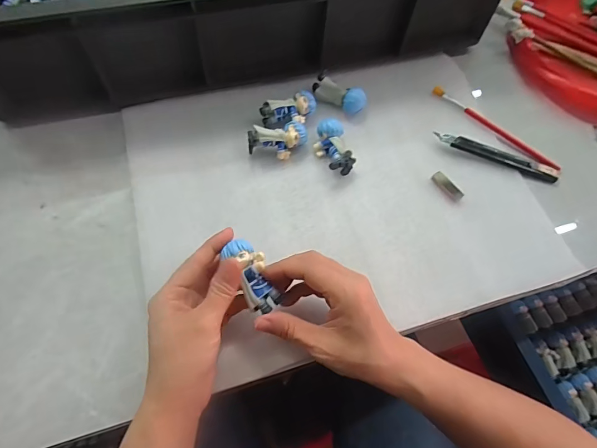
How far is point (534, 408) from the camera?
1.014 feet

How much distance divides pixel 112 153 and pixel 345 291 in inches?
11.43

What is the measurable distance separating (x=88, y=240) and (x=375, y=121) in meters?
0.33

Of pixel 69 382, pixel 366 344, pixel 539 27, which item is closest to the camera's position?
pixel 366 344

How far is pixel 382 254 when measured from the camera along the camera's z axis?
384 millimetres

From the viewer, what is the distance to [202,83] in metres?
0.44

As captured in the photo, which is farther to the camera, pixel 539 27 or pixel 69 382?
pixel 539 27

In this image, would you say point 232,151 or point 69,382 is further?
point 232,151

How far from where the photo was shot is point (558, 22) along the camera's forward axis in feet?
1.85

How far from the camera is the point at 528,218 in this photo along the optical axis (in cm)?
41.0

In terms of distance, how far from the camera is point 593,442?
0.30 m

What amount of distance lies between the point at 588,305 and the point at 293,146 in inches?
22.92

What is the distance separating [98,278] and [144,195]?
8.9 centimetres

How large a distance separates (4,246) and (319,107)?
0.35m

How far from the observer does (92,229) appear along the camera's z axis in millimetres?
375

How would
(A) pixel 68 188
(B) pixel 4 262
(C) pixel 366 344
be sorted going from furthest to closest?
(A) pixel 68 188
(B) pixel 4 262
(C) pixel 366 344

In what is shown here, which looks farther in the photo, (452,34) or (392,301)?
(452,34)

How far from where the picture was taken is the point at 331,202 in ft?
1.33

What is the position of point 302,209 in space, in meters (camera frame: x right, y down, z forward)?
(0.004, -0.014, 0.396)

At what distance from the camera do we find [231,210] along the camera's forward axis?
38.7 centimetres

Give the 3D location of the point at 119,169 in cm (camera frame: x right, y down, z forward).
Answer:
(-18.4, -5.6, 40.1)

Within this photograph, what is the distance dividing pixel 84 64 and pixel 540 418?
510mm

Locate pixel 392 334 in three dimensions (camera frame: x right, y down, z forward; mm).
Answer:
(73, 85, 303)
